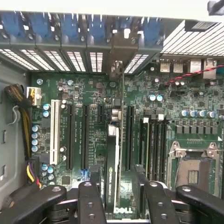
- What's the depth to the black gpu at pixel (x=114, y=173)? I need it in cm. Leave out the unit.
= 18.4
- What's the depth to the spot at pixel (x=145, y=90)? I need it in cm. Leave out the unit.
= 26.0
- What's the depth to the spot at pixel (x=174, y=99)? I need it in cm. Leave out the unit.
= 26.3
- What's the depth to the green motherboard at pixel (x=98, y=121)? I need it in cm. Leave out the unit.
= 25.1
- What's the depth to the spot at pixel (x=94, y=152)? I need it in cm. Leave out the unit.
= 25.5
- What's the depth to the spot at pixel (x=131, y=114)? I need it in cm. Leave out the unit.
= 25.3
